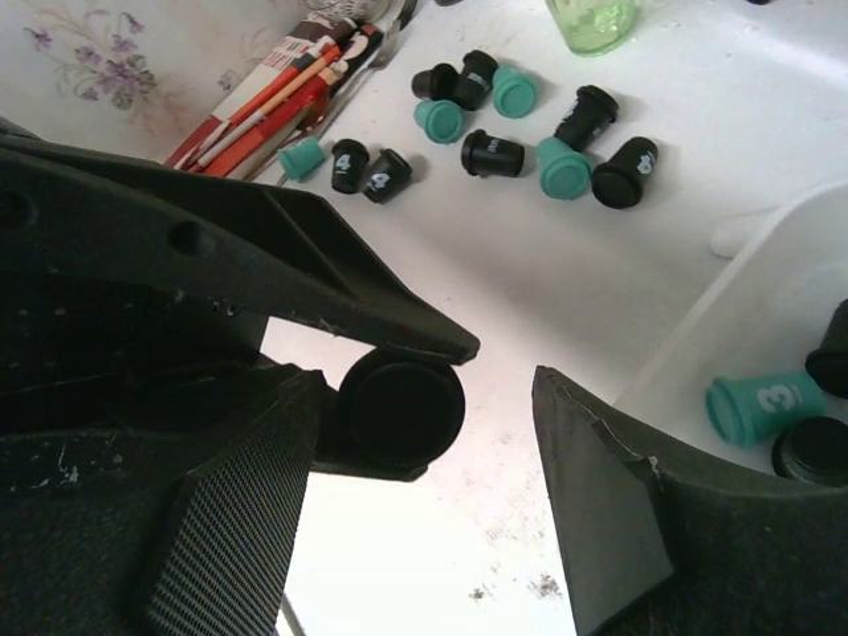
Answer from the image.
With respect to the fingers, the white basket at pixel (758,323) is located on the right.
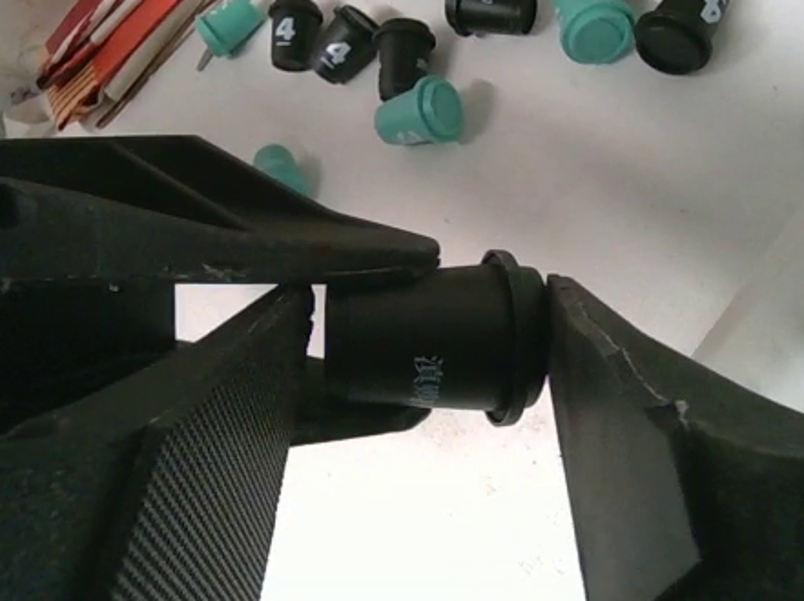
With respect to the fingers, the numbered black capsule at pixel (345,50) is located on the left.
